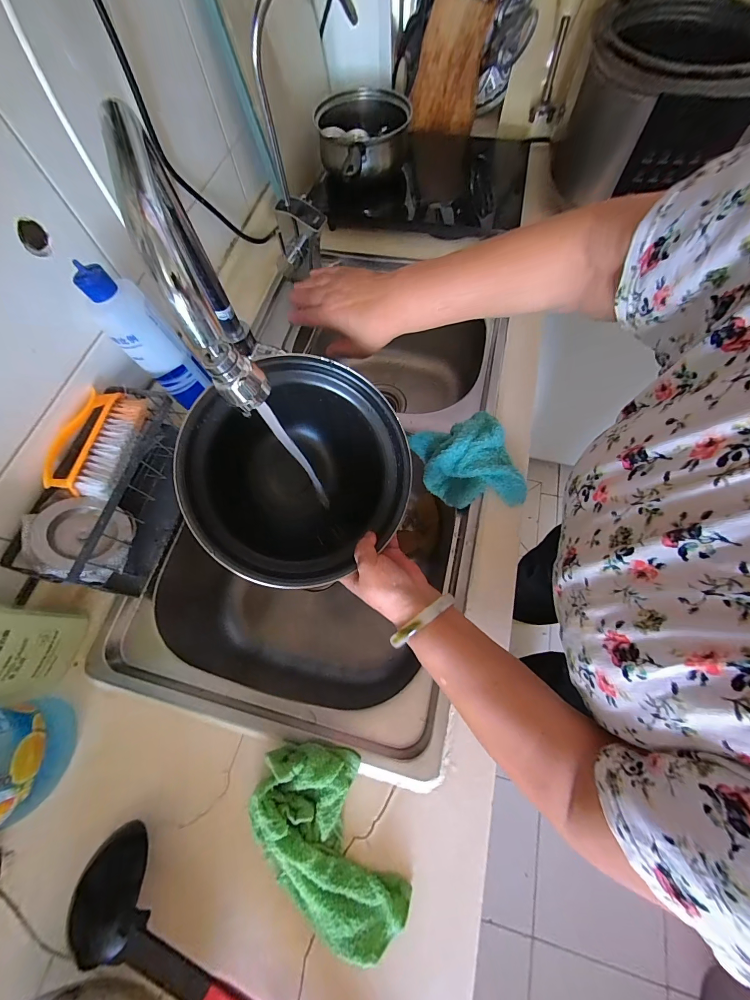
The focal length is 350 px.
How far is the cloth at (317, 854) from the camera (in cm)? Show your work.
Edges: (284, 743), (375, 964)
Physical size ≈ 22.0 cm
Size in the image = sqrt((375 - 284)^2 + (964 - 743)^2) = 239 px
Depth = focal length * physical size / size in the image = 350 * 22.0 / 239 = 32.2 cm
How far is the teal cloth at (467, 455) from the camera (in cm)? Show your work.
Edges: (480, 411), (512, 506)
Physical size ≈ 14.1 cm
Size in the image = sqrt((512 - 480)^2 + (506 - 411)^2) = 100 px
Depth = focal length * physical size / size in the image = 350 * 14.1 / 100 = 49.4 cm
